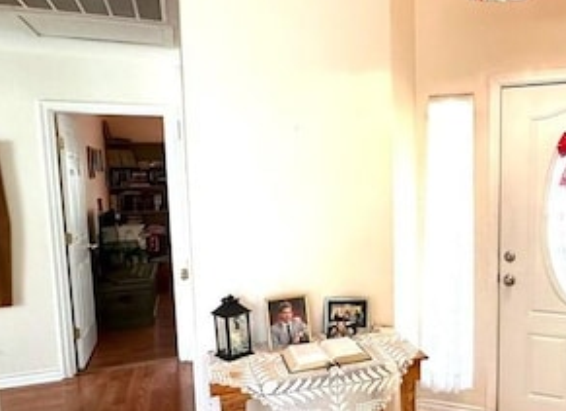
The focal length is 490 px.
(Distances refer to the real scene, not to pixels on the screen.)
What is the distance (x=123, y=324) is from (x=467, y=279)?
3876mm

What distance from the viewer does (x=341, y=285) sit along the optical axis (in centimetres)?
261

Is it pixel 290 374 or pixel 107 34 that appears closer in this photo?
pixel 290 374

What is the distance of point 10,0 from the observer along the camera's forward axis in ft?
10.2

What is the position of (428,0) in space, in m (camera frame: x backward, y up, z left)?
(-2.87, 1.21, -0.89)

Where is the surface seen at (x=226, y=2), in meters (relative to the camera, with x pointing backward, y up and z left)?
(-2.50, 0.94, 0.22)

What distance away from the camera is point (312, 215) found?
258cm

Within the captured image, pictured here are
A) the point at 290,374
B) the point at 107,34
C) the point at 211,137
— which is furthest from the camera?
the point at 107,34

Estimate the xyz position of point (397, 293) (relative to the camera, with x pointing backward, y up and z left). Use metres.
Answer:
(-2.81, -0.52, -0.69)

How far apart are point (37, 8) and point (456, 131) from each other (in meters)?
2.47

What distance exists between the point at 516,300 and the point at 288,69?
5.95ft

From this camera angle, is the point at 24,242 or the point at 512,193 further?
the point at 24,242

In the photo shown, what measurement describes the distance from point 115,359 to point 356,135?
3.17 m

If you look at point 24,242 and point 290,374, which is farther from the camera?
point 24,242

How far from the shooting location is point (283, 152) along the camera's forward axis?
2557mm

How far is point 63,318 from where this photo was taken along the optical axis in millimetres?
4269

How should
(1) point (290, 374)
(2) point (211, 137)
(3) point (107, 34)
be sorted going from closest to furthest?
1. (1) point (290, 374)
2. (2) point (211, 137)
3. (3) point (107, 34)

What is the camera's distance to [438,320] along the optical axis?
9.54ft

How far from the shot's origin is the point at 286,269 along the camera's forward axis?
2.58 m

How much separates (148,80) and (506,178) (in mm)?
2953

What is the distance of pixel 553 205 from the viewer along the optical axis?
8.26 ft

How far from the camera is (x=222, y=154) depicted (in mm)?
2505

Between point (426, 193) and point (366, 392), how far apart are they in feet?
4.33
